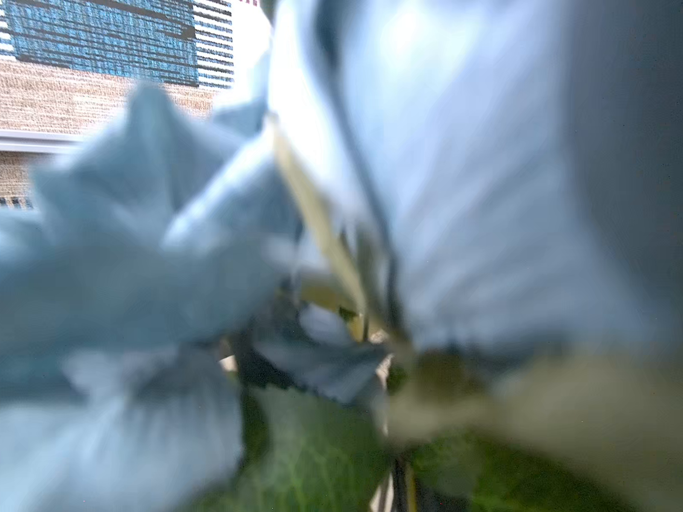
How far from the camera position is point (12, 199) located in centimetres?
47.2

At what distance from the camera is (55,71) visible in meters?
0.46

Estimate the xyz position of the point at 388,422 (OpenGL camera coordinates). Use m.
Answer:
(0.012, -0.040, -0.075)

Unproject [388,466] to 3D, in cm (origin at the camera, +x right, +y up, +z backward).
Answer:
(1.1, -4.6, -6.9)

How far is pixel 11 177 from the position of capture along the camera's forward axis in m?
0.46

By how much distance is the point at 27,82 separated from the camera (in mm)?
443

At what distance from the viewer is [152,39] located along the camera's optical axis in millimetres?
510

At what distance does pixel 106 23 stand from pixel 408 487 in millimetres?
710

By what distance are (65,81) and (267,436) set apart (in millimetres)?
671

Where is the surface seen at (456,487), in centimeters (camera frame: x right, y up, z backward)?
(2.4, -4.5, -6.1)

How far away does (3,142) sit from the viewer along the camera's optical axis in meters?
0.43

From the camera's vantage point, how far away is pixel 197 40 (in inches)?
21.51

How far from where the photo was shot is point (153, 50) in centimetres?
51.5

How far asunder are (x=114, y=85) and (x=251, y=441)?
66.3 cm

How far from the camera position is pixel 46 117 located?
18.29 inches

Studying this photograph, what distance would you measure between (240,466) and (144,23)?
2.270 feet
